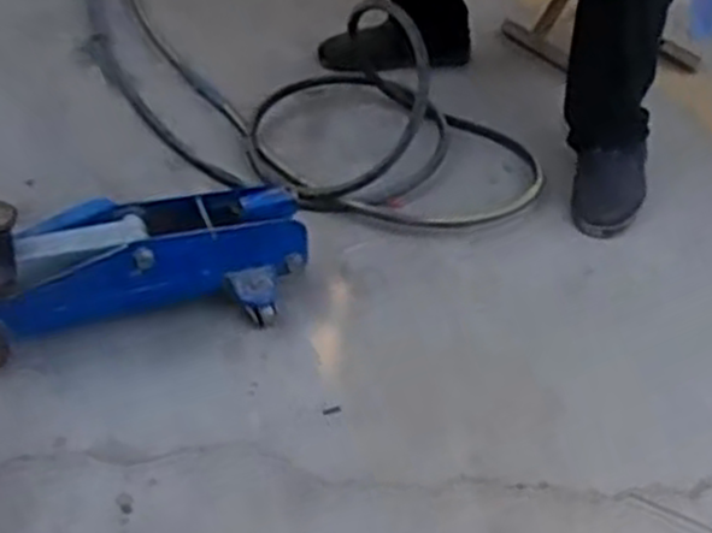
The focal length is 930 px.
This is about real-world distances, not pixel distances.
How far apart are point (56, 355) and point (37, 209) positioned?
0.28 m

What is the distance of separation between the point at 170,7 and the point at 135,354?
2.942 feet

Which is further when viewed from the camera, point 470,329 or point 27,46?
point 27,46

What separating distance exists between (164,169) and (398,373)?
1.669ft

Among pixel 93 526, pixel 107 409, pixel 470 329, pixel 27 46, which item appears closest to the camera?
pixel 93 526

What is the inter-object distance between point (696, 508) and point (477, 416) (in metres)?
0.26

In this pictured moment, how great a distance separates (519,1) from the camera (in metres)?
1.94

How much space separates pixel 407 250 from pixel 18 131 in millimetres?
618

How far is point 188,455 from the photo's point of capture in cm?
98.4

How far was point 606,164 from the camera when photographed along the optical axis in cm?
135.5

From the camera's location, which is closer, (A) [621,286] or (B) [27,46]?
(A) [621,286]

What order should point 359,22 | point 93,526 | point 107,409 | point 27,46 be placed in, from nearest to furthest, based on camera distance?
1. point 93,526
2. point 107,409
3. point 359,22
4. point 27,46

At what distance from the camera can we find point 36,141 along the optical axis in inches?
56.14

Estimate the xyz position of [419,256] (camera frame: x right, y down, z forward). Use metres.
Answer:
(0.087, -0.012, 1.254)

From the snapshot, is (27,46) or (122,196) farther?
(27,46)

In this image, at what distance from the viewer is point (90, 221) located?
3.620ft

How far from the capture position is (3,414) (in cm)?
101.0

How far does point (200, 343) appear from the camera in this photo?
111.7 centimetres

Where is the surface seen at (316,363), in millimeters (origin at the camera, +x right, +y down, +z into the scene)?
(-46, 114, 1088)

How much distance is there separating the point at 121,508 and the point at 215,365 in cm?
21.9

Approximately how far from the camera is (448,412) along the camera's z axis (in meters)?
1.04

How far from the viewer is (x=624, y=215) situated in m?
1.30

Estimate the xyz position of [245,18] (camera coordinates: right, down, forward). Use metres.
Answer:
(-0.204, -0.464, 1.815)
